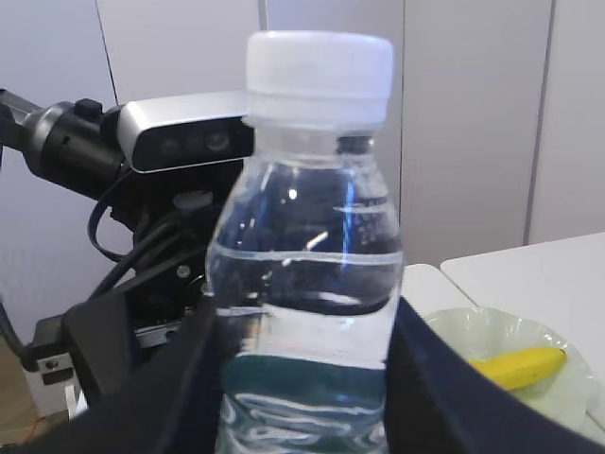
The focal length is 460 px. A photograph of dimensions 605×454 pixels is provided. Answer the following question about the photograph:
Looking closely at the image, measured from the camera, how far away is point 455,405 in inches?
2.77

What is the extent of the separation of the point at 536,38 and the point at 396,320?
147.6 centimetres

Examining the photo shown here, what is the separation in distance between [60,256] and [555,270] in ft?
4.013

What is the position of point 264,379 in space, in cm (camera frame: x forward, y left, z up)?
(9.2, 0.8, -3.4)

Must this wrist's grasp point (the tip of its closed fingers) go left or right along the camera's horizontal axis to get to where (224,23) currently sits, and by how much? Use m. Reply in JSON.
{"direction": "left", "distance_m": 0.200}

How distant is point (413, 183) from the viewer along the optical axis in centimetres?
150.4

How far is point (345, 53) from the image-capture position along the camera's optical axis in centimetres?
8.6

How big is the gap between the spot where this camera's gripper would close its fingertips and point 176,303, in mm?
136

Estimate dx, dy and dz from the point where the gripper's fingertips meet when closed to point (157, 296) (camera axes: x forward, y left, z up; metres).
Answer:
(0.111, 0.072, -0.018)

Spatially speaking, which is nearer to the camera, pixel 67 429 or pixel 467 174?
pixel 67 429

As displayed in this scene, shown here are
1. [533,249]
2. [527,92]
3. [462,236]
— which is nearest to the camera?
[533,249]

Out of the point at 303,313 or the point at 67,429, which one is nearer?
the point at 67,429

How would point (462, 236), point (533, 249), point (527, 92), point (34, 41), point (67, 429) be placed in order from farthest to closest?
point (462, 236), point (527, 92), point (34, 41), point (533, 249), point (67, 429)

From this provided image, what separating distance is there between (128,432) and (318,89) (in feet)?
0.209

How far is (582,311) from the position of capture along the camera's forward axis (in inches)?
29.37

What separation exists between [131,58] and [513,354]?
41.96 inches

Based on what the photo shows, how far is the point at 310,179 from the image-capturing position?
90 millimetres

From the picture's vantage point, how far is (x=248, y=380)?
9.3 cm

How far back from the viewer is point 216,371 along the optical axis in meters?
0.096

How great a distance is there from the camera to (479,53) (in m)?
1.337

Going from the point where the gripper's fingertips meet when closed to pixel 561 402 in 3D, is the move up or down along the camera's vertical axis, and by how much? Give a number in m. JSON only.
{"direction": "down", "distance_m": 0.203}

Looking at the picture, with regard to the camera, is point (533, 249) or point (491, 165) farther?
point (491, 165)

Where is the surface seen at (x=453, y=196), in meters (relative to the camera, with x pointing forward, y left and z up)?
(1.532, -0.490, 0.042)

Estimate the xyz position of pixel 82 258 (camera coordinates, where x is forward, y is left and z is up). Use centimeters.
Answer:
(131.4, 62.3, -14.0)

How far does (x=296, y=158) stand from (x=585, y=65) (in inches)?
55.65

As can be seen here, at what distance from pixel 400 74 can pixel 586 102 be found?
0.500 m

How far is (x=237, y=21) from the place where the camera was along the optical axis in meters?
1.179
